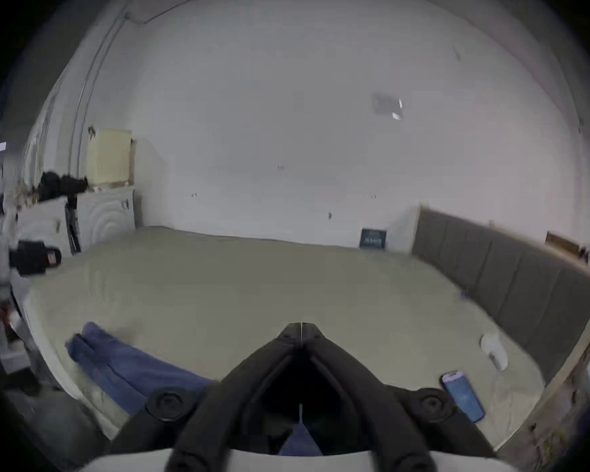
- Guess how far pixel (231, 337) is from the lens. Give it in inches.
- 15.8 in
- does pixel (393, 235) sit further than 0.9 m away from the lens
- yes
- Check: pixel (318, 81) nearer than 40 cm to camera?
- no
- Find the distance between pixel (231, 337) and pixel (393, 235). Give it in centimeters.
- 117.0 cm
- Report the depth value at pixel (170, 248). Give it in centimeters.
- 90.4 cm
